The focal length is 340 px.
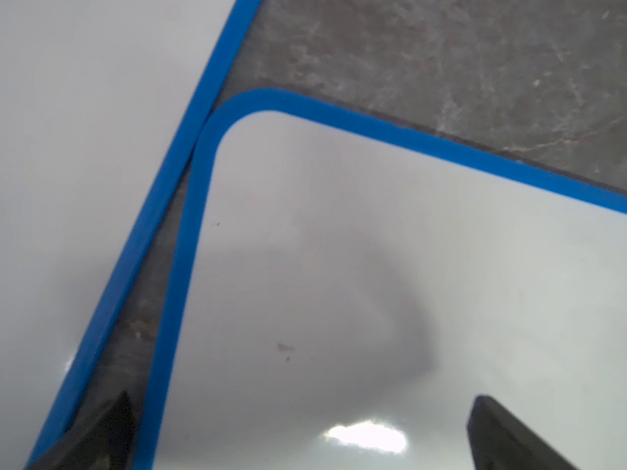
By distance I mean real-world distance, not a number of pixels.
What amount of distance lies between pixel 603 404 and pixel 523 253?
6.6 centimetres

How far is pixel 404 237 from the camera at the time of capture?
11.1 cm

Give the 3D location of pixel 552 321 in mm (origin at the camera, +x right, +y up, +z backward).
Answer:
(83, -28, -128)

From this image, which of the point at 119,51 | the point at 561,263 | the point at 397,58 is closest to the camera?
the point at 119,51

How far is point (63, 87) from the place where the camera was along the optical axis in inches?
3.25

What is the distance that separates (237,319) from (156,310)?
2.3cm

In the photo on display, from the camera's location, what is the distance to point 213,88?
0.301ft

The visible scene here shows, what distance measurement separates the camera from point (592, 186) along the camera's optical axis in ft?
0.419

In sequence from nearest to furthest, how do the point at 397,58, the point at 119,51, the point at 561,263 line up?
the point at 119,51
the point at 397,58
the point at 561,263

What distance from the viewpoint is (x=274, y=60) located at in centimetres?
9.6

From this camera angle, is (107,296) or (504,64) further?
(504,64)

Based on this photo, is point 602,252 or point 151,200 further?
point 602,252

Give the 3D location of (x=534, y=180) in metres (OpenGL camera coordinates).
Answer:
(0.074, 0.017, -0.121)

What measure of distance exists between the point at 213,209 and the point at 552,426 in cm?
13.9

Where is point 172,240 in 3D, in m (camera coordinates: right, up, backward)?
(-0.040, -0.001, -0.094)

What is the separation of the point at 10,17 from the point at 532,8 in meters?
0.152

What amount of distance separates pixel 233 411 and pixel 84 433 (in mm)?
40

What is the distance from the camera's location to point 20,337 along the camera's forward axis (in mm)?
86

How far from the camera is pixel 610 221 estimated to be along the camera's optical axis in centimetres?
13.1

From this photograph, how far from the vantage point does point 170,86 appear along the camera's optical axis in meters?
0.089

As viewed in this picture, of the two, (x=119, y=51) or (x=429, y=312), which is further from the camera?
(x=429, y=312)

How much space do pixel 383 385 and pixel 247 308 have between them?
5.1 cm

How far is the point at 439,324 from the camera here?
0.117 m
